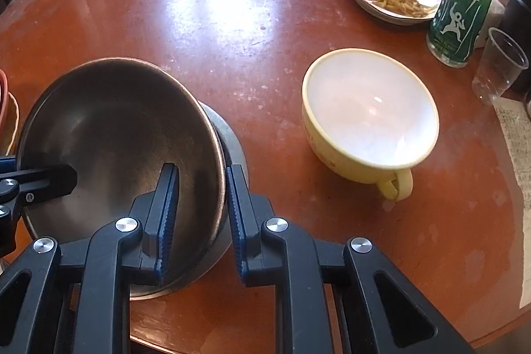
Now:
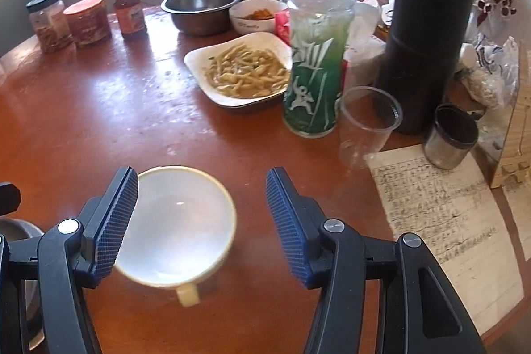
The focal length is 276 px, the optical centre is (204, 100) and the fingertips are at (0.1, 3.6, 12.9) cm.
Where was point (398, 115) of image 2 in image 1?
[525, 64]
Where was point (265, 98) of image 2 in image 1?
[415, 20]
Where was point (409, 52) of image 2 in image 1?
[530, 17]
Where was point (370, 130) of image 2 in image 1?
[501, 73]
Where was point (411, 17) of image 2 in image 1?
out of view
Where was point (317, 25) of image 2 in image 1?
out of view
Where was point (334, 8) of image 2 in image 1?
out of view
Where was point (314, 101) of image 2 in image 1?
[465, 30]
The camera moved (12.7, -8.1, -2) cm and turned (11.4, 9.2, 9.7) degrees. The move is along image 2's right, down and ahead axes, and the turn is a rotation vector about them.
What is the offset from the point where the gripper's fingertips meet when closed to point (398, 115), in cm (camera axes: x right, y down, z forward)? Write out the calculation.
Same point in image 1: (525, 64)
Lens distortion: too large to triangulate
Estimated depth ≈ 22.2 cm
Right of the camera ≈ 19.0 cm
Down from the camera ≈ 1.4 cm
Offset = (right, down, depth) - fingertips = (19.0, 1.4, 22.2) - (0.1, 3.6, 12.9) = (18.9, -2.2, 9.3) cm
Between the fingers? no
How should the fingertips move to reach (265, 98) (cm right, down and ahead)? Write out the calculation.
Same point in image 1: (415, 20)
Lens distortion: too large to triangulate
Estimated depth ≈ 33.3 cm
Right of the camera = (x - centre x) · depth / focal length = (265 - 204) · 33.3 / 276 = 7.4 cm
Down from the camera = (y - centre y) · depth / focal length = (98 - 100) · 33.3 / 276 = -0.2 cm
Offset = (right, down, depth) - fingertips = (7.4, -0.2, 33.3) - (0.1, 3.6, 12.9) = (7.3, -3.8, 20.4) cm
Between the fingers? no
